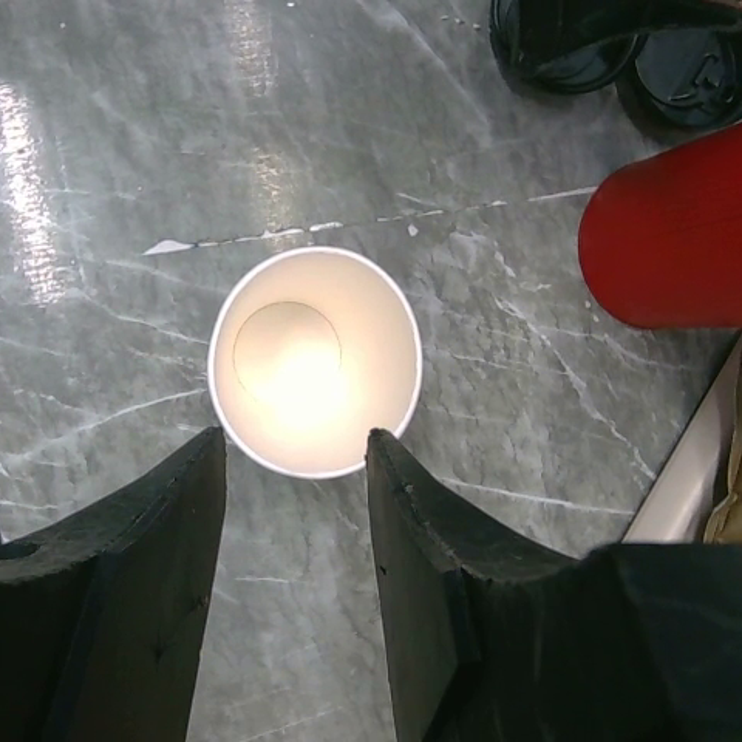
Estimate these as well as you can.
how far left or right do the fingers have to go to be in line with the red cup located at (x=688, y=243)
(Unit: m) Right by 0.184 m
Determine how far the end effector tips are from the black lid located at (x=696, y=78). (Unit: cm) ~37.1 cm
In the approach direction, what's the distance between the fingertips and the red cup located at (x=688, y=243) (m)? ~0.154 m
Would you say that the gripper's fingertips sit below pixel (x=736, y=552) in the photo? No
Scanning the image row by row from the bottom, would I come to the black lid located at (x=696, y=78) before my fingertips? No
